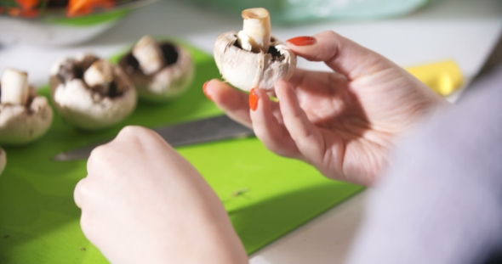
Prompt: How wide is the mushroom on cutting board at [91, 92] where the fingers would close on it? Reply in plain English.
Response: About 5.1 cm.

